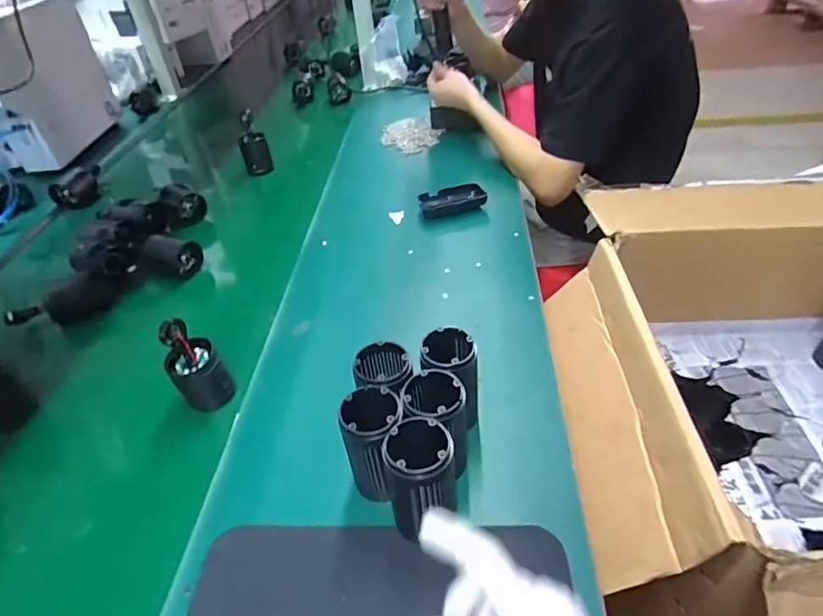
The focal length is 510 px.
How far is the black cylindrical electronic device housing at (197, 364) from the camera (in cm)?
55.2
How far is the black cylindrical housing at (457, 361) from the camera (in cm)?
50.0
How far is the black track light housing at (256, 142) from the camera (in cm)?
100.6
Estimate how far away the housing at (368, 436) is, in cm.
45.2
